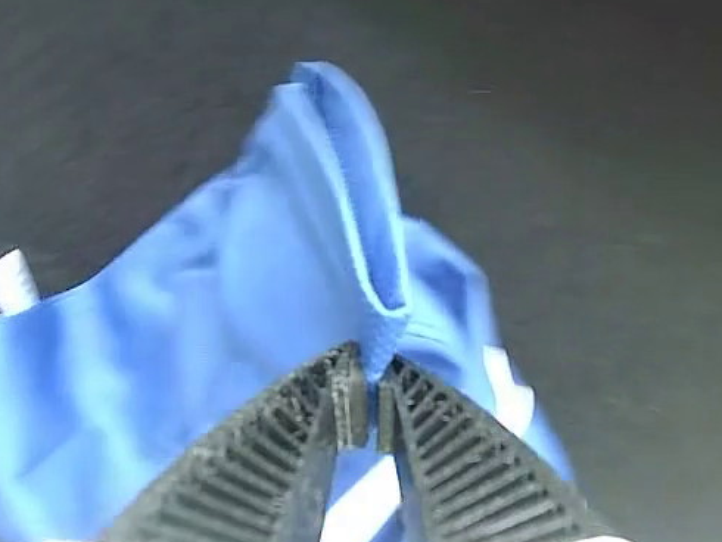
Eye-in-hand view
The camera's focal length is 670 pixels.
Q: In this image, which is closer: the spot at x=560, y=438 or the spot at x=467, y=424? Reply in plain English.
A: Of the spot at x=467, y=424 and the spot at x=560, y=438, the one nearer the lens is the spot at x=467, y=424.
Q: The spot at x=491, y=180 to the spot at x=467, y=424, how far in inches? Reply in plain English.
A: The segment joining the spot at x=491, y=180 and the spot at x=467, y=424 has a length of 6.7 inches.
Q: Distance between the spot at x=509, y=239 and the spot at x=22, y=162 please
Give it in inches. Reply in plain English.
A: The Euclidean distance from the spot at x=509, y=239 to the spot at x=22, y=162 measures 7.6 inches.
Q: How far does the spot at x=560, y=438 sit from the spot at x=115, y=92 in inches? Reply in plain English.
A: Taking depth into account, the spot at x=115, y=92 and the spot at x=560, y=438 are 8.7 inches apart.
